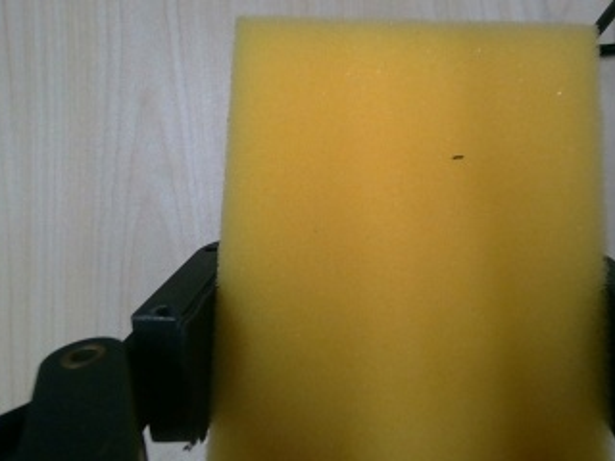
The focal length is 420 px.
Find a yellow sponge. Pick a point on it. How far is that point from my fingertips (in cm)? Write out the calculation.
Where the fingertips would meet: at (385, 262), depth ≈ 11.2 cm
Yellow sponge: at (412, 269), depth ≈ 6.4 cm
Forward = object depth - fingertip depth = 6.4 - 11.2 = -4.8 cm
Right of the fingertips ≈ 0.0 cm
Down from the fingertips ≈ -0.2 cm
Total distance = sqrt(forward^2 + right^2 + down^2) = sqrt((-4.8)^2 + 0.0^2 + (-0.2)^2) = 4.8 cm
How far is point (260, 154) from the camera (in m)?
0.07
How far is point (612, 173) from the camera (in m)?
0.16
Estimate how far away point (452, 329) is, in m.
0.06
